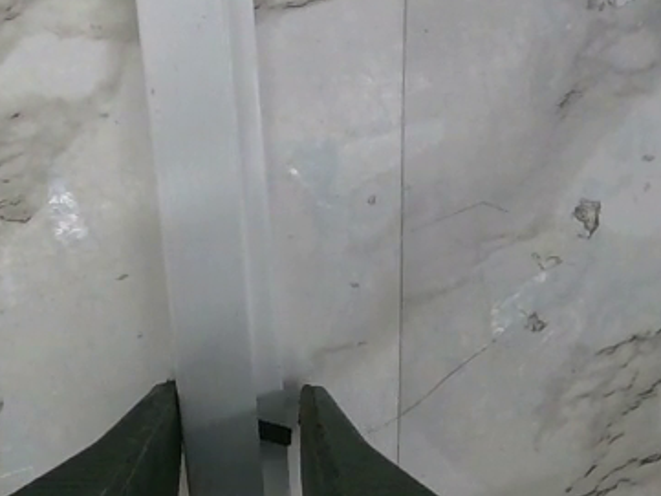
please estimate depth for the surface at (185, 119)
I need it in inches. Somewhere near 5.5 inches.
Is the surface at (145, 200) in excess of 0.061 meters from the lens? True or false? True
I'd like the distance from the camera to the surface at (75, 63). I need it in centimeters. Around 13.8 centimeters.
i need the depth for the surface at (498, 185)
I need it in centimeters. About 15.5 centimeters from the camera.
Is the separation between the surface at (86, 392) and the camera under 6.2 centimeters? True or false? False
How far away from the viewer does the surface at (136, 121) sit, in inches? The surface at (136, 121) sits about 5.5 inches away.
